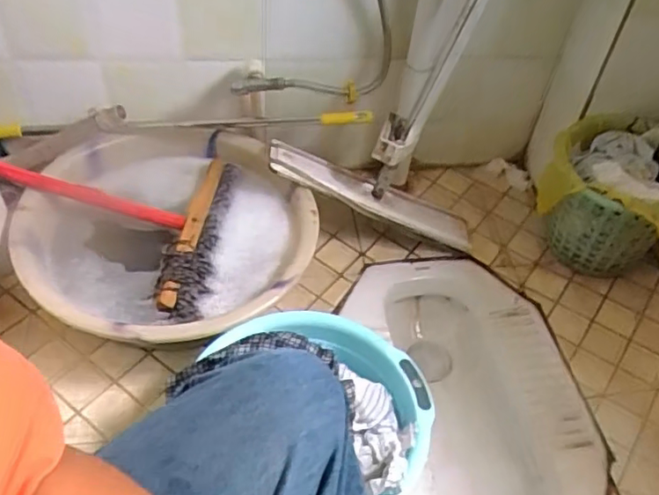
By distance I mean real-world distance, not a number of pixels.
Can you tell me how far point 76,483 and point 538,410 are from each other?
35.33 inches

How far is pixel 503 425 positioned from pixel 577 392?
0.142 meters

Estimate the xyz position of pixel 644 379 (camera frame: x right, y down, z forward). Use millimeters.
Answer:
(555, 232, 1054)

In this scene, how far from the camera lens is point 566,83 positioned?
132.0cm

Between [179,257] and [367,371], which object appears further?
[179,257]

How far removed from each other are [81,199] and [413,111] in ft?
2.110

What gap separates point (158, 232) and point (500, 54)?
74.3 cm

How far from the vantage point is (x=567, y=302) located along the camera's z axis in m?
1.149

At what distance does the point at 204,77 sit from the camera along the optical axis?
1.136 m

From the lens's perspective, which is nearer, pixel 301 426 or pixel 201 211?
pixel 301 426

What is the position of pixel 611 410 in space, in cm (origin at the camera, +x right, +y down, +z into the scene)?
(47.7, 27.6, 101.0)

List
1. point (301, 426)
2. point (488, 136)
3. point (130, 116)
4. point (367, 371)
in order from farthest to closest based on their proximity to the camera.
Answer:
point (488, 136), point (130, 116), point (367, 371), point (301, 426)

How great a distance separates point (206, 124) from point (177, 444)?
2.863 ft

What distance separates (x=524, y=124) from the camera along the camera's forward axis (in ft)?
4.461

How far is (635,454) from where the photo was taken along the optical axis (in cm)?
95.5

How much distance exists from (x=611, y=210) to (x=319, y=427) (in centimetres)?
79.5

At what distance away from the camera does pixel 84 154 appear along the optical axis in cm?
118.8

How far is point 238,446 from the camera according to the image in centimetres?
40.2

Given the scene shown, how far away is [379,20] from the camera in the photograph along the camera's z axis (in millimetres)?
1230

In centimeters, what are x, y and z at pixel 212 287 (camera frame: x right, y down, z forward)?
(-19.4, 6.6, 98.8)

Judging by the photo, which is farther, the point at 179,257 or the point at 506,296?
the point at 506,296

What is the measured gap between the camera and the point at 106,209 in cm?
107.1

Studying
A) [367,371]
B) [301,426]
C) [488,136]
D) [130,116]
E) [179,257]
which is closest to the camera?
[301,426]
